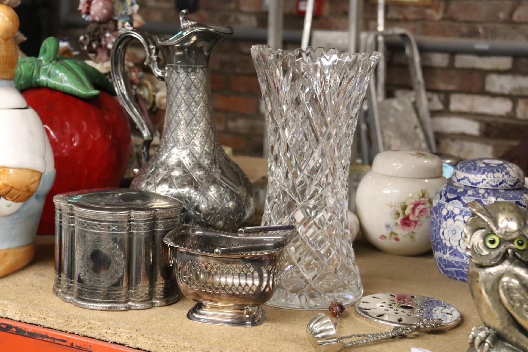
Prompt: Compute the depth of the cut glass vase at (312, 165) in camera coordinates. In inches, please.
Response: 39.4

Prompt: Which of the two, the silver plated claret jug at (186, 127) or the silver pierced basket bowl at (230, 271), is further from the camera?
Response: silver plated claret jug

Prompt: How far does the tea caddy lid at (118, 203) lie from the point of view of this shot? In inches, please.
Response: 37.4

Prompt: Give me the depth of the pierced silver disc at (406, 310). In inches, please.
Response: 38.0

Prompt: Compute the depth of the point at (487, 167) in camera coordinates. In inches, please.
Response: 41.0

Prompt: What's the 3D distance the silver plated claret jug at (186, 127) to the silver pierced basket bowl at (230, 271)? In inches, please.
Response: 8.7

Prompt: Say the depth of the point at (166, 230). In inches, please.
Response: 37.5

Prompt: what is distance of the point at (81, 137) to the camera
In inches, please.
Response: 44.9

